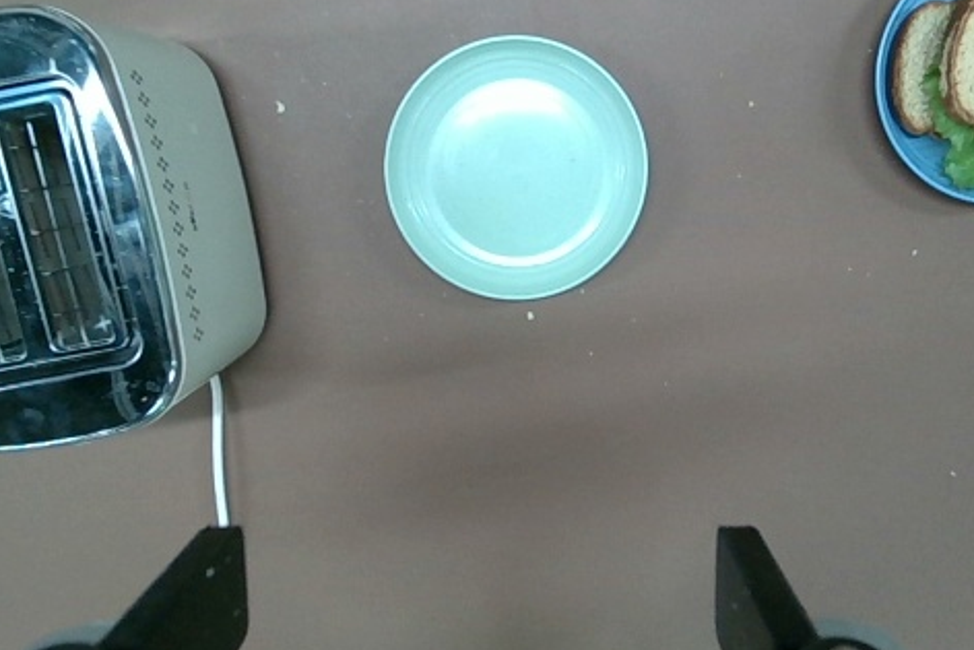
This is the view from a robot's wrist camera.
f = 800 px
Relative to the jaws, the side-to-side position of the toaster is 0.263 metres to the left.
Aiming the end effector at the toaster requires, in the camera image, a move up.
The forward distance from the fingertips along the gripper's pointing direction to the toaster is 0.296 metres.
